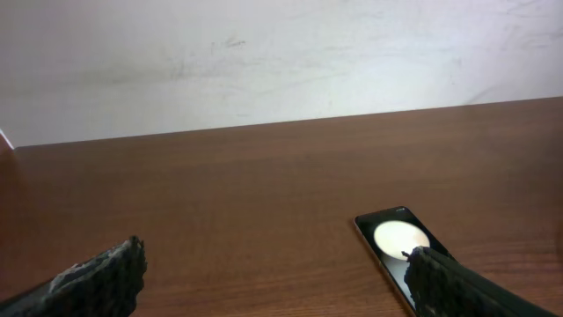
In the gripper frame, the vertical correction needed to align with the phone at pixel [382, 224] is 14.4 centimeters down.
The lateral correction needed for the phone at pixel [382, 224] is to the right.
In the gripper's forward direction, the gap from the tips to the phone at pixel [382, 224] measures 19.7 centimeters.
